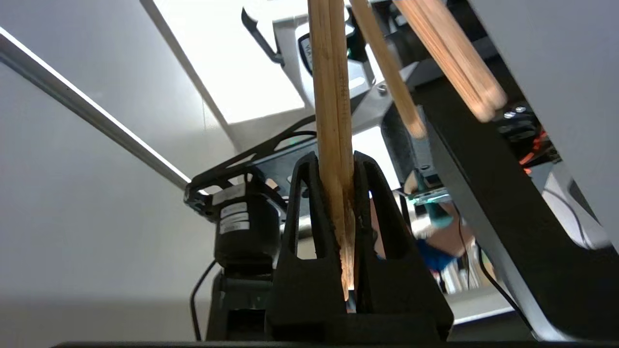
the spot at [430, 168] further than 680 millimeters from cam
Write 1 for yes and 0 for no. 0
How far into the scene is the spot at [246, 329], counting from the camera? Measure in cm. Somewhere near 34.0 centimeters.
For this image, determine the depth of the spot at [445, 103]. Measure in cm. Depth: 29.4 centimeters.
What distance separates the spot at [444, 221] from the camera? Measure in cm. 142.6 centimeters from the camera.
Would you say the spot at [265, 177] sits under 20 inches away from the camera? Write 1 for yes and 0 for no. 1
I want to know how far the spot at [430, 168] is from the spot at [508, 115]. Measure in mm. It comes to 102 millimeters.
